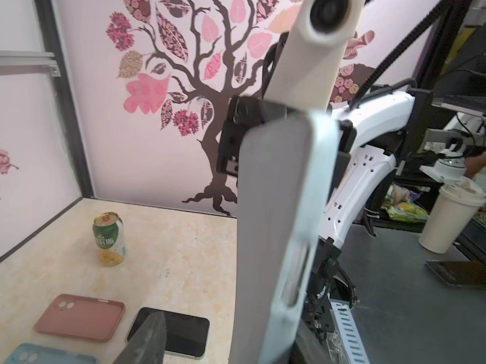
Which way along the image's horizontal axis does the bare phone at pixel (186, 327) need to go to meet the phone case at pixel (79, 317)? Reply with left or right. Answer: left
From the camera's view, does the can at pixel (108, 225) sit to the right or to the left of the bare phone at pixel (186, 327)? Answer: left
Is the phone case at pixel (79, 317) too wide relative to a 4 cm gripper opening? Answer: yes
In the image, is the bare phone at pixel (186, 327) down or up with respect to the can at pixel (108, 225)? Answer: down
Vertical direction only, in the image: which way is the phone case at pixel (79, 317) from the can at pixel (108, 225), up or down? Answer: down
